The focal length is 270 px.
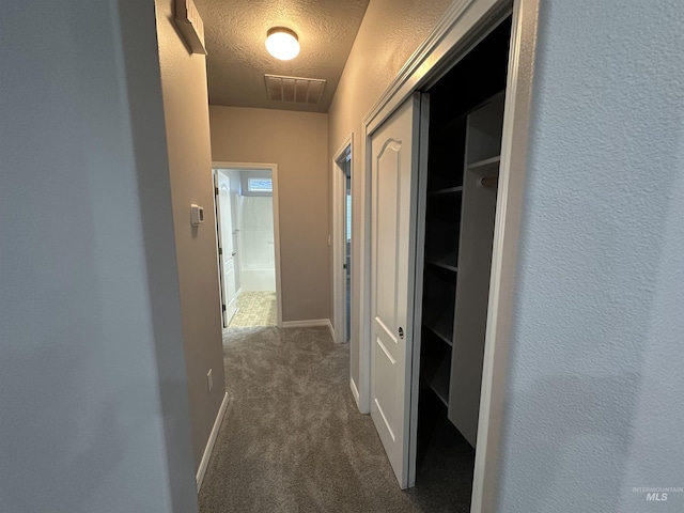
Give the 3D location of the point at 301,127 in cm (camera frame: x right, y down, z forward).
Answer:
(-48, -153, 320)

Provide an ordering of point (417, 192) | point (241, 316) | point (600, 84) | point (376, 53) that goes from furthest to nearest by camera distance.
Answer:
point (241, 316), point (376, 53), point (417, 192), point (600, 84)

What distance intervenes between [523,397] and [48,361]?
0.95 metres

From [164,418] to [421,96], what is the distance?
139cm

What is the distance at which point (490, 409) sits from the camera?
64cm

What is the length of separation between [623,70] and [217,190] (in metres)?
3.42

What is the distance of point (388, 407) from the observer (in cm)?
159

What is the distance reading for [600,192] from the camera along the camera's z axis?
49cm

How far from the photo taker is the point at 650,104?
47cm

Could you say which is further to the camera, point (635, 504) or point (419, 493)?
point (419, 493)

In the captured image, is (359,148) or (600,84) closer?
(600,84)

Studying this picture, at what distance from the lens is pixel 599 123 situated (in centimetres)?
48

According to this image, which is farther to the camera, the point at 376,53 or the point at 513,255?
the point at 376,53

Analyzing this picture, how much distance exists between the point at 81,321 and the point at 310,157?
9.98ft

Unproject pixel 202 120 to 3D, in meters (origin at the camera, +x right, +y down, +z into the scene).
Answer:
(-0.89, -0.87, 1.71)

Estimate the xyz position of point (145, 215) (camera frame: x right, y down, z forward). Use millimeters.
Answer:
(-397, -83, 543)

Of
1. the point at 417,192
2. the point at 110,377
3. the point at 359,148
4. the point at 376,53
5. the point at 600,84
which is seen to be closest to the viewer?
the point at 600,84

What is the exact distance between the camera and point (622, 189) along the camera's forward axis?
19.2 inches

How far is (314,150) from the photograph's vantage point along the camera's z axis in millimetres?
3258

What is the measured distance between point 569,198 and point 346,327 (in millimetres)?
2864

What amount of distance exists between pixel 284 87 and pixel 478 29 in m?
2.31

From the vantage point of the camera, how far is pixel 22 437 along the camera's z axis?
1.76 feet

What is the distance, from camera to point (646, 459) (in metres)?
0.57
